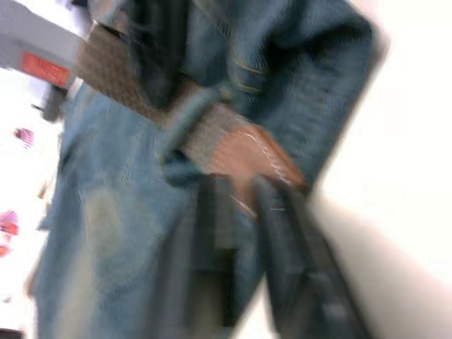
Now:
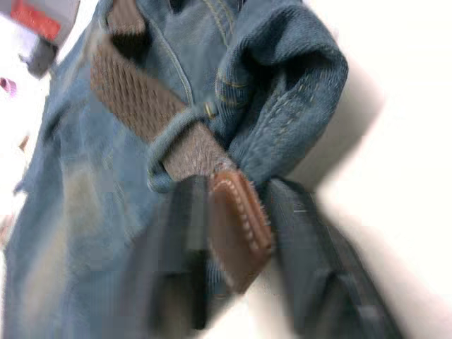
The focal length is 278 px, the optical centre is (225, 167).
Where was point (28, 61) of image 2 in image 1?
[41, 108]
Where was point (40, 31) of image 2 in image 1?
[50, 79]
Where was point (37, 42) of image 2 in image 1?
[48, 89]
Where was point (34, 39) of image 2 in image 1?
[45, 87]
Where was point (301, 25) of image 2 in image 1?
moved
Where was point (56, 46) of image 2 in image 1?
[65, 90]
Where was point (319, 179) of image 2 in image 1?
moved
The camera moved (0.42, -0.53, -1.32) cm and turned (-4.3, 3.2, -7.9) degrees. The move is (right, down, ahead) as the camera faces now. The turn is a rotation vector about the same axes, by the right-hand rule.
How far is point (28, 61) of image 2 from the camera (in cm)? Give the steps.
Match in image 1: (41, 108)
Lens distortion: small
With the camera's turn undone = (41, 108) rotated by (4.3, -3.2, 7.9) degrees = (25, 55)
Parallax in y = 55 - 61 = -6 px, too small to triangulate
Depth: about 62.8 cm
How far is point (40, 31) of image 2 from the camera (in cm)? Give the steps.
Match in image 1: (50, 79)
Lens distortion: small
With the camera's turn undone = (50, 79) rotated by (4.3, -3.2, 7.9) degrees = (38, 25)
Parallax in y = 25 - 31 = -6 px, too small to triangulate
Depth: about 56.3 cm
